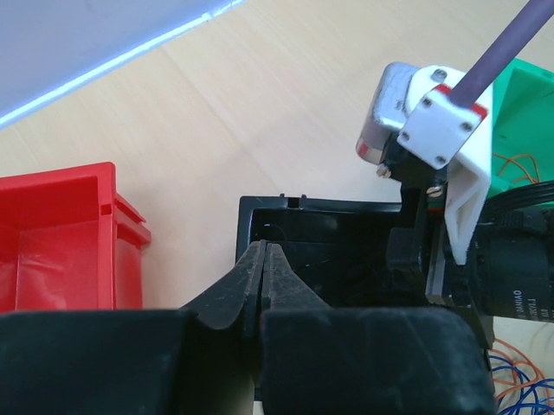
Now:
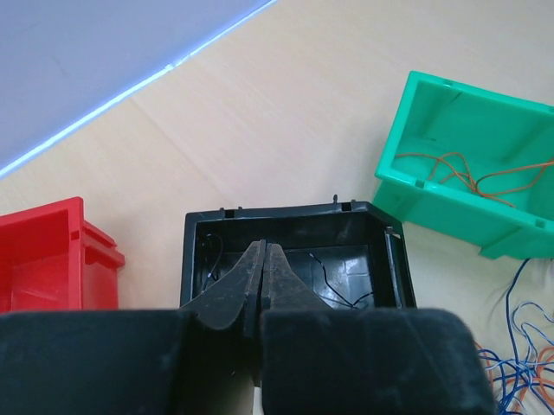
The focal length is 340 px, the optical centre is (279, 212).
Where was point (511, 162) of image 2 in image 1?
out of view
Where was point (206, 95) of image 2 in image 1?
[249, 54]
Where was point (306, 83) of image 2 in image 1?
[364, 54]
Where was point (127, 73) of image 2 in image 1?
[160, 16]
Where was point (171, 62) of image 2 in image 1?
[209, 11]
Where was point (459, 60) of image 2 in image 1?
[535, 47]
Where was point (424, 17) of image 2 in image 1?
out of view
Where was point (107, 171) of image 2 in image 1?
[132, 131]
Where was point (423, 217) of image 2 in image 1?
hidden
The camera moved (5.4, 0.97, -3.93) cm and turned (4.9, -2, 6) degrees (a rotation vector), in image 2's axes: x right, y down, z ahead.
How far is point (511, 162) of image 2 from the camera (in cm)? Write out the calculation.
Same point in image 1: out of view, so can't triangulate
Estimated depth: about 34.2 cm
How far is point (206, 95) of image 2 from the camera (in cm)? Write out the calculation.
Same point in image 1: (249, 54)
Lens distortion: small
Without the rotation = (249, 54) rotated by (-4.9, 2, -6) degrees = (248, 92)
Shift in x = 248 - 206 = 42 px
Pixels from centre = 248 - 279 = -31 px
Depth = (focal length * move right - pixels from centre * move ahead) / shift = (340 * 5.4 - (-31) * (-3.93)) / 42 = (1836 - 121.83) / 42 = 1714.17 / 42 = 40.8 cm
